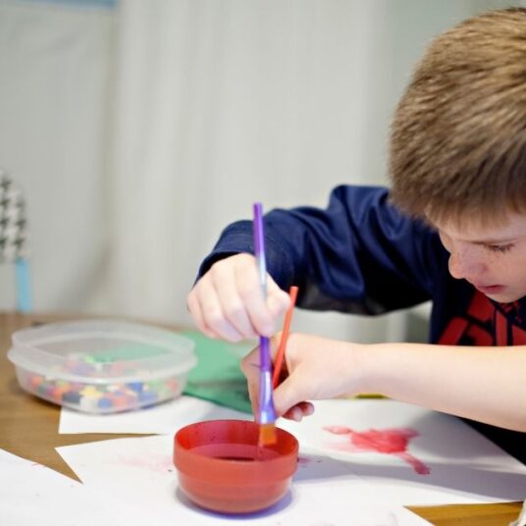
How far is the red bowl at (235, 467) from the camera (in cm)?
59.8
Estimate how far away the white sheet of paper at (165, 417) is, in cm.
81.3
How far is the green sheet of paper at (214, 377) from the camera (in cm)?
96.3
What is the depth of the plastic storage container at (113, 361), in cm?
84.0
